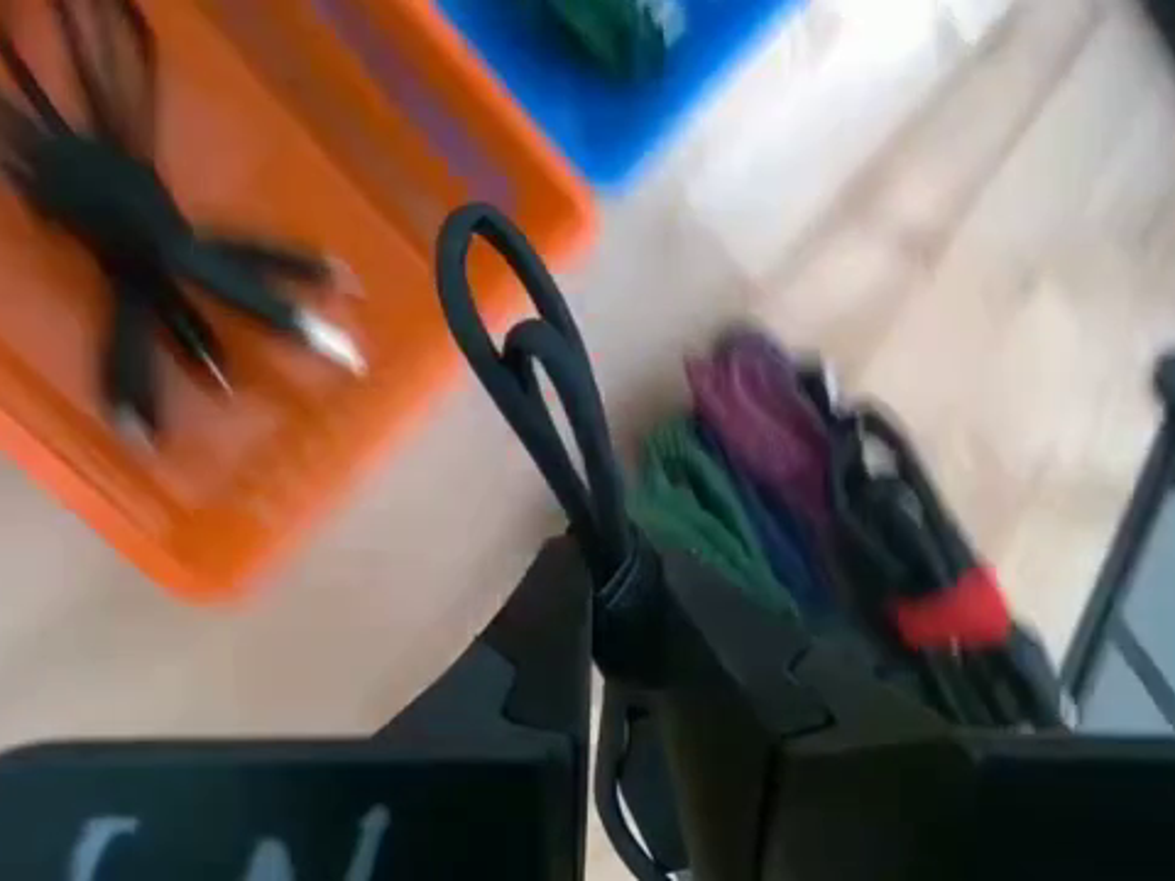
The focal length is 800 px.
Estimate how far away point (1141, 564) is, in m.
0.358
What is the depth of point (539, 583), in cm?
9.2
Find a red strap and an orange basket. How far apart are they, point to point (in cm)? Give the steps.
Red strap: at (955, 615), depth ≈ 21.2 cm
Orange basket: at (309, 160), depth ≈ 20.1 cm
Difference across the image ≈ 20.7 cm
Depth difference = 21.2 - 20.1 = 1.1 cm
Total distance = √(difference across the image² + depth difference²) = √(20.7² + 1.1²) = 20.7 cm
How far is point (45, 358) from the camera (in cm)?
16.8
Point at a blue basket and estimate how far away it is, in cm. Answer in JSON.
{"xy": [537, 64], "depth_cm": 23.9}
